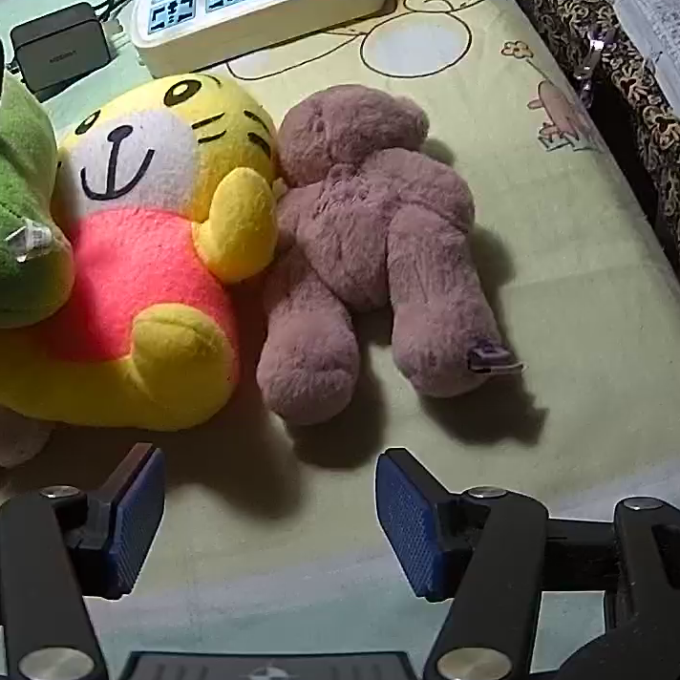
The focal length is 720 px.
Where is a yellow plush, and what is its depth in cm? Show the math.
Pixel: (165, 201)
Endpoints: (52, 420), (251, 98)
Apparent size = sqrt((251 - 52)^2 + (420 - 98)^2) = 379 px
True size ≈ 16.6 cm
Depth = focal length * true size / apparent size = 720 * 16.6 / 379 = 31.5 cm
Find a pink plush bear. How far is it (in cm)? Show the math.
Pixel: (372, 214)
Endpoints: (267, 275), (473, 219)
Apparent size = sqrt((473 - 267)^2 + (275 - 219)^2) = 213 px
True size ≈ 8.7 cm
Depth = focal length * true size / apparent size = 720 * 8.7 / 213 = 29.4 cm
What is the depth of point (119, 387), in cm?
27.4
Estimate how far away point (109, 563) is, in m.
0.090
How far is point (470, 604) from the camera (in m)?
0.067
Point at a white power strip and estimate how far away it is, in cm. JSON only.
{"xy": [223, 7], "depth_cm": 43.0}
